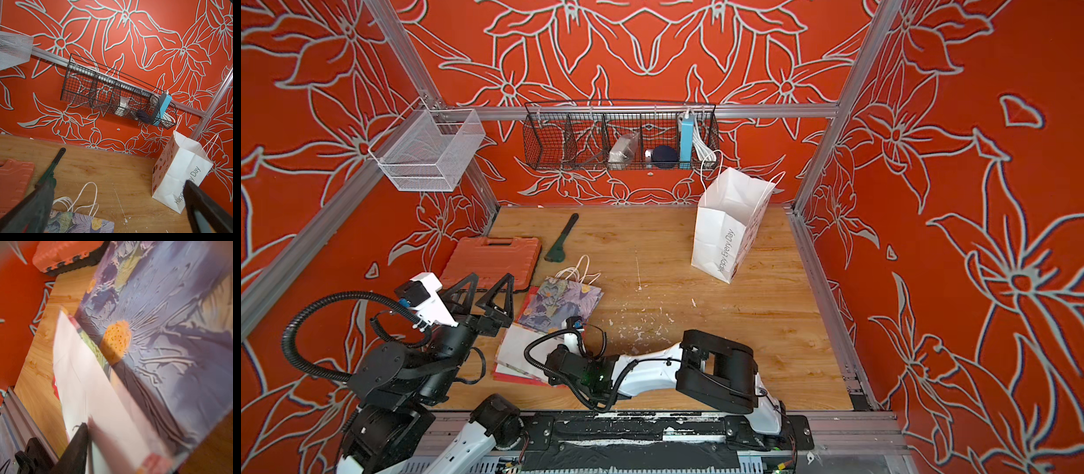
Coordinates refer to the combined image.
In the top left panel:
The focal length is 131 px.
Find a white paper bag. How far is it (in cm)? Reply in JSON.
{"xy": [176, 171], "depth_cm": 55.8}
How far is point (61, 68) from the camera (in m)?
0.566
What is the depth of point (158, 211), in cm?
55.7
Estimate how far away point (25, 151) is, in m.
0.569
